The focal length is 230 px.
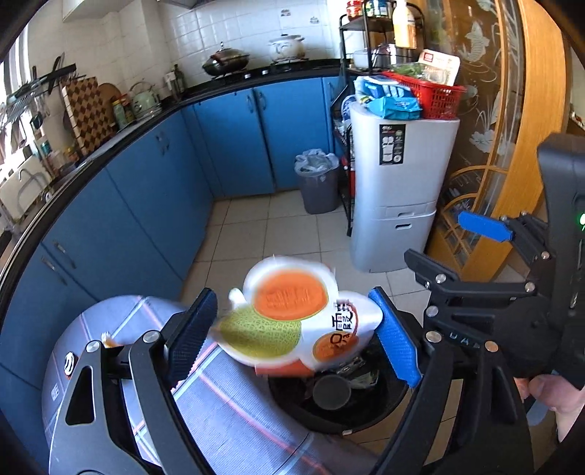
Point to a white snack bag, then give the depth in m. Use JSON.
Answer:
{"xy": [289, 321], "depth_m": 0.097}

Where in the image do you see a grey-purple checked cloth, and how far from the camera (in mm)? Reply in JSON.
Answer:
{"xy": [226, 420], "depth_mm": 186}

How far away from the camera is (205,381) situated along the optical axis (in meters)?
0.223

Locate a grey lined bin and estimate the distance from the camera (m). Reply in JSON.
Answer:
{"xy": [316, 182], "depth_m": 1.155}

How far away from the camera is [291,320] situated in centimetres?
9.7

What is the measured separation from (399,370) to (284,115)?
1.284 meters

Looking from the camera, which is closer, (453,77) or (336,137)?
(453,77)

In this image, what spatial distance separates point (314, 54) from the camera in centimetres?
124.1

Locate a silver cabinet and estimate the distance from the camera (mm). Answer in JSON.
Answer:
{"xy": [398, 190], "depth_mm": 679}

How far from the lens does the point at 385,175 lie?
642 mm

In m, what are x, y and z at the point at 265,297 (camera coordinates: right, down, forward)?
(-0.013, 0.030, 0.106)

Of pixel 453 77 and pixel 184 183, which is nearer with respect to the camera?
pixel 453 77

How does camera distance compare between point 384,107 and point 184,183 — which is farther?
point 184,183

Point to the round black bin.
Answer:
[365, 413]

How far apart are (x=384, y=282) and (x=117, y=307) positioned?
972 mm

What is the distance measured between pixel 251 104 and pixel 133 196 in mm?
767

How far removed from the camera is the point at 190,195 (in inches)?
46.87

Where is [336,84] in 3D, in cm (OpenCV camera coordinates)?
(24.2, -80.8, 99.3)

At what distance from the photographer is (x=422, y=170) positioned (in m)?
0.615

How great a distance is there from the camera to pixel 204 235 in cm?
131.5

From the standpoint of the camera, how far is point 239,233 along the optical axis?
4.315 feet

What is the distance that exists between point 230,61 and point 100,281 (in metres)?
1.316
